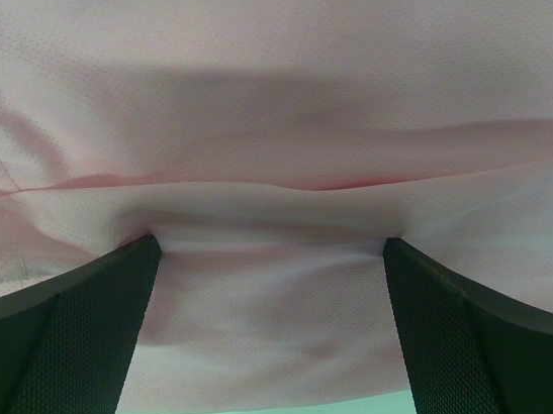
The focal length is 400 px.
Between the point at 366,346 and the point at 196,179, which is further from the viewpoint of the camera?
the point at 366,346

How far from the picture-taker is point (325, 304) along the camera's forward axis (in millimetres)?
163

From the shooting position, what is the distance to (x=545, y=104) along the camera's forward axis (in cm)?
11.7

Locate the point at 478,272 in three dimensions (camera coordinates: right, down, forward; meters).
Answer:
(0.078, 0.025, 0.152)

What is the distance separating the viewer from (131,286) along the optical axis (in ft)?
0.409

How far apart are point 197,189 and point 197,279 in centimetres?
4.2

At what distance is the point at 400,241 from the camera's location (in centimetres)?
13.7

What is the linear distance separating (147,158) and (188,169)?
0.014 meters

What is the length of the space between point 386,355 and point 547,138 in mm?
111

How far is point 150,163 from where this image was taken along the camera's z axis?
0.436 ft

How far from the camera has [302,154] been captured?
0.422 ft

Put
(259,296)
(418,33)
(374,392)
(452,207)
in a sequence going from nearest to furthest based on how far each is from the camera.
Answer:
(418,33), (452,207), (259,296), (374,392)

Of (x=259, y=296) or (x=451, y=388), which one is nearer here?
(x=451, y=388)

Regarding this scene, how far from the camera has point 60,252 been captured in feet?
0.479

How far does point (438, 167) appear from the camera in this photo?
0.128 m

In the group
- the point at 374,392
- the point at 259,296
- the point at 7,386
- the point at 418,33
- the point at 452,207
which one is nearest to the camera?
the point at 7,386

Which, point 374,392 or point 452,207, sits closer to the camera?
point 452,207

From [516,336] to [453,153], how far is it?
0.247 ft

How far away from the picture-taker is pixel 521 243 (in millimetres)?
142

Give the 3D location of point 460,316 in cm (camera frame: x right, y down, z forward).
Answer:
(3.9, 2.3, 8.4)

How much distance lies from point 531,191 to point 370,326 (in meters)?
0.082

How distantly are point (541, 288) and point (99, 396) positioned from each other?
159 millimetres

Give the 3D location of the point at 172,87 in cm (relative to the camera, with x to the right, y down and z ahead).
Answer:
(-3.1, -3.6, 11.9)
